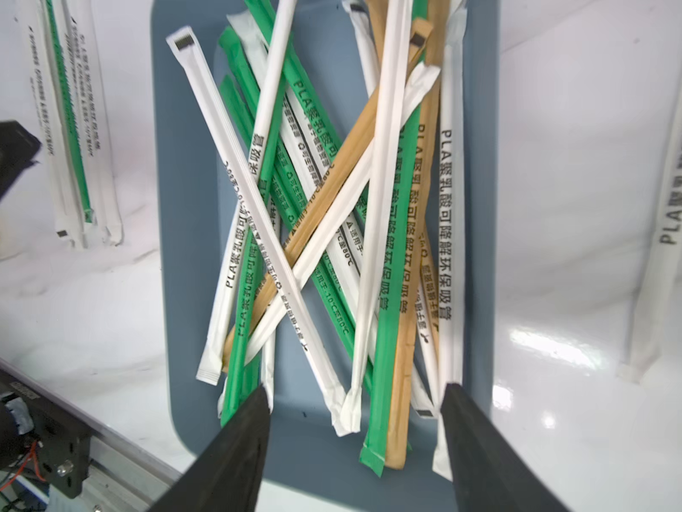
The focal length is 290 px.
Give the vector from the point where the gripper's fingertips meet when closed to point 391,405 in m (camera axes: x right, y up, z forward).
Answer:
(0.021, -0.023, 0.052)

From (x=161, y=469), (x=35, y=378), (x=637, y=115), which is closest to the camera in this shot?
(x=637, y=115)

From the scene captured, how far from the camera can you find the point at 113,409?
0.893ft

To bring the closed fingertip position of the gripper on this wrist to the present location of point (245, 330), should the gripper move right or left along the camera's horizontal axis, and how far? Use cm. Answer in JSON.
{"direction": "left", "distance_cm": 6.3}

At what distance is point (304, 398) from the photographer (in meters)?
0.194

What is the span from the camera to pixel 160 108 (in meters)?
0.169

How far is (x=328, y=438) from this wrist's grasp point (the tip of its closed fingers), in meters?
0.099

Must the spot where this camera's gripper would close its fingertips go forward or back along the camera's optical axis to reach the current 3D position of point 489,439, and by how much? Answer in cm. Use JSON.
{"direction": "back", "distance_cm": 2.5}

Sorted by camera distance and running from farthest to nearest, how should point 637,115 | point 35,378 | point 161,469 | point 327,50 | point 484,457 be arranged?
point 35,378, point 161,469, point 327,50, point 637,115, point 484,457

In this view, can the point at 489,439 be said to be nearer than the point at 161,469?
Yes

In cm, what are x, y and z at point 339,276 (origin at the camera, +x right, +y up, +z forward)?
(0.0, -1.0, 16.0)

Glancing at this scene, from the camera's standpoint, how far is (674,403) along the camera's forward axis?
4.93 inches

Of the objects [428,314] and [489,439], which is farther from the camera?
[428,314]

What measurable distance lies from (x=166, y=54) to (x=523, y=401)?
0.266 m

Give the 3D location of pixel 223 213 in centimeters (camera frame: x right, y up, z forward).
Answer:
(-8.0, 2.7, 20.1)

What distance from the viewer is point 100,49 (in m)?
0.241

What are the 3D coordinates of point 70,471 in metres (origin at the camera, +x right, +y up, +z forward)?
(-0.256, -0.191, 0.290)

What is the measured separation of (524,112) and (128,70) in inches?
11.22

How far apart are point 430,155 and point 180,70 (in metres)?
0.152

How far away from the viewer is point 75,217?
265 millimetres

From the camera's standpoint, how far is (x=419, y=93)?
13.0 cm

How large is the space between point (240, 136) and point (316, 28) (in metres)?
0.077

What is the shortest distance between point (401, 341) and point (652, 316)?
0.116m

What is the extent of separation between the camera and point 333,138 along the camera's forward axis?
0.532 ft

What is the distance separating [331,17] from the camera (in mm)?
167

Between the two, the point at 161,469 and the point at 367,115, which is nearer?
the point at 367,115

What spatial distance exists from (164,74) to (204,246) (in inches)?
3.76
